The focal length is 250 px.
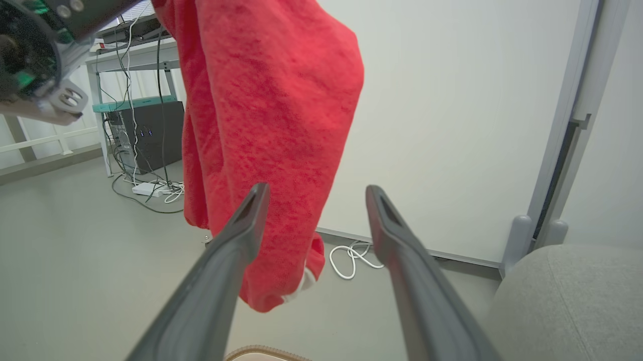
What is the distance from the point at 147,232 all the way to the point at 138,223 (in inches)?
4.97

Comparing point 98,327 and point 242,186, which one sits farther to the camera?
point 98,327

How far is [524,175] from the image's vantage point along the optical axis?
57.9cm

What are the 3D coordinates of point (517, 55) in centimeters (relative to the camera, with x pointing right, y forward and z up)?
(41.7, 49.9, 26.0)

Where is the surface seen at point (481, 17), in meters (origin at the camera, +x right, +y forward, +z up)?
(0.342, 0.499, 0.341)

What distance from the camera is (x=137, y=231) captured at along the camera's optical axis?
106.8 cm

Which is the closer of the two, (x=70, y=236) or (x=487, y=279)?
(x=487, y=279)

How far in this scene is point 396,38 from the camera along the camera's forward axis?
57.8cm

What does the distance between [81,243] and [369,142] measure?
125.0 cm

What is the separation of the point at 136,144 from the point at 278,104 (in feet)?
6.26

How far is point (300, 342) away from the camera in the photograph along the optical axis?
0.59 meters

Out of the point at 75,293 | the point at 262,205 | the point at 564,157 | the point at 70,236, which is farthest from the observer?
the point at 70,236

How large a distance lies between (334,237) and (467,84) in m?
0.66

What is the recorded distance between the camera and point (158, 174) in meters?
1.67

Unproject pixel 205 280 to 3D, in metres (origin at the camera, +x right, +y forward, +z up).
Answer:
(-0.030, 0.064, -0.026)

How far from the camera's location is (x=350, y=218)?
82.7 centimetres

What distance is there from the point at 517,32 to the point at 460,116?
0.638ft

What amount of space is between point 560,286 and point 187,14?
18.54 inches

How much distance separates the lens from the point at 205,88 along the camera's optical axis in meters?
0.13

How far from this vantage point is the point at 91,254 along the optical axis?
3.061 feet

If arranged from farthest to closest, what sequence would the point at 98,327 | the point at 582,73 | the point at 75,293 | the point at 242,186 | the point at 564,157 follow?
the point at 75,293
the point at 98,327
the point at 564,157
the point at 582,73
the point at 242,186

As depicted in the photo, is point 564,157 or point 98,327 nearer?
point 564,157

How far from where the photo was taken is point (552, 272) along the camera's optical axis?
32.3cm
